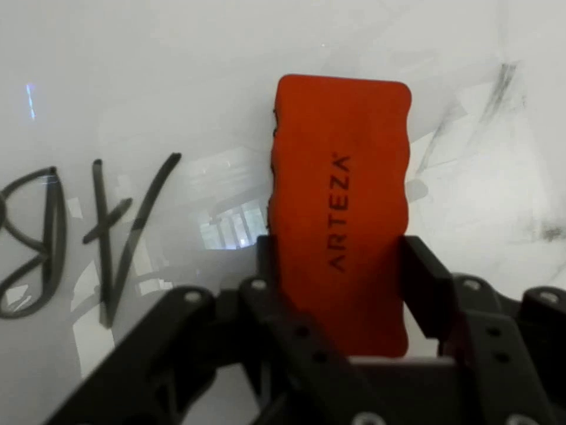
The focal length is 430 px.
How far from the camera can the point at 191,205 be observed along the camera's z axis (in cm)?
19.6

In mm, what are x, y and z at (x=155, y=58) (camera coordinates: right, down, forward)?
(-60, -72, 199)

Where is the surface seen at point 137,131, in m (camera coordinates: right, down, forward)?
(-0.067, -0.037, 0.196)

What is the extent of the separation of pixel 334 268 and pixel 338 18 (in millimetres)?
121

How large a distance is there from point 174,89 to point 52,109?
0.184ft

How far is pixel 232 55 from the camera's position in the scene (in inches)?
7.97

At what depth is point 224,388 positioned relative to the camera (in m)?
0.189

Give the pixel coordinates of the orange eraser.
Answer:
(343, 195)

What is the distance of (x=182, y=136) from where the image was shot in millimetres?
198

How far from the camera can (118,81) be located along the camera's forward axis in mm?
197

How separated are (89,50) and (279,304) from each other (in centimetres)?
15.8

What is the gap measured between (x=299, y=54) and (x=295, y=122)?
0.178ft

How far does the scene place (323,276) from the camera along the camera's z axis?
162 millimetres

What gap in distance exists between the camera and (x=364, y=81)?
17.3 cm

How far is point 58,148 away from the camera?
0.192 metres
